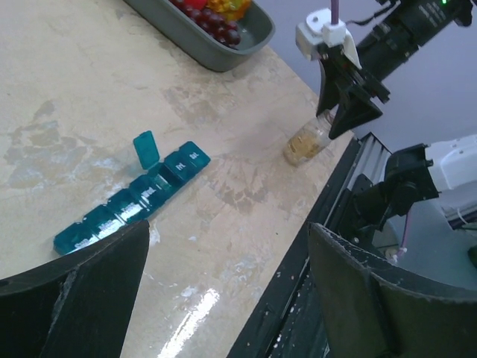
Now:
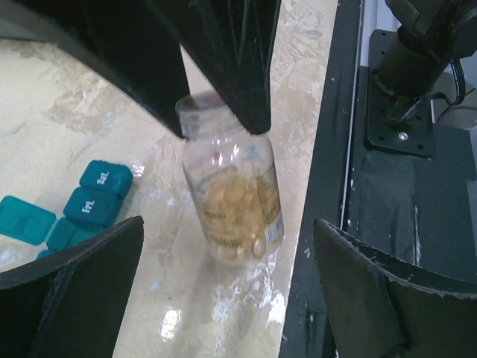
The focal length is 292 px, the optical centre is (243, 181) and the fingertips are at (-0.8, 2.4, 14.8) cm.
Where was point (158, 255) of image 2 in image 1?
[201, 221]
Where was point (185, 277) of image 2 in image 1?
[212, 244]
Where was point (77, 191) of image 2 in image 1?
[176, 153]
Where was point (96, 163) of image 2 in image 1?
[192, 144]
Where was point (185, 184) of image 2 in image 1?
[231, 191]
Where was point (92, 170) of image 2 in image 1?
[189, 146]
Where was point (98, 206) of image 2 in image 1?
[185, 169]
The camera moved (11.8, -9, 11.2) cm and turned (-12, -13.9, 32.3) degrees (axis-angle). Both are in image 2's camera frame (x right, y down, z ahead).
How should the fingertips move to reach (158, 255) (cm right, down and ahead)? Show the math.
Match in image 1: (201, 221)
Lens distortion: small
Corrected for the turn = (201, 221) rotated by (12, 13.9, -32.3) degrees = (280, 159)
Parallax in x = 280 - 158 = 122 px
Pixels from centre = 280 - 243 = 37 px
Depth = (focal length * move right - pixels from centre * move ahead) / parallax = (292 * 11.8 - 37 * 11.2) / 122 = (3445.6 - 414.4) / 122 = 3031.2 / 122 = 24.8 cm
Right of the camera = (x - centre x) * depth / focal length = (158 - 243) * 24.8 / 292 = -7.2 cm
Down from the camera = (y - centre y) * depth / focal length = (255 - 181) * 24.8 / 292 = 6.3 cm
From the fingertips = (right, down, depth) - fingertips = (-7.2, 6.3, 24.8) - (-0.8, 2.4, 14.8) = (-6.4, 3.9, 10.0) cm
If I closed now, would that point be between the fingertips? no
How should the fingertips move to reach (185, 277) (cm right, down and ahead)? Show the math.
Match in image 1: (212, 244)
Lens distortion: small
Corrected for the turn = (212, 244) rotated by (12, 13.9, -32.3) degrees = (301, 172)
Parallax in x = 301 - 185 = 116 px
Pixels from centre = 301 - 243 = 58 px
Depth = (focal length * move right - pixels from centre * move ahead) / parallax = (292 * 11.8 - 58 * 11.2) / 116 = (3445.6 - 649.6) / 116 = 2796 / 116 = 24.1 cm
Right of the camera = (x - centre x) * depth / focal length = (185 - 243) * 24.1 / 292 = -4.8 cm
Down from the camera = (y - centre y) * depth / focal length = (277 - 181) * 24.1 / 292 = 7.9 cm
From the fingertips = (right, down, depth) - fingertips = (-4.8, 7.9, 24.1) - (-0.8, 2.4, 14.8) = (-4.0, 5.5, 9.3) cm
If I closed now, would that point be between the fingertips? no
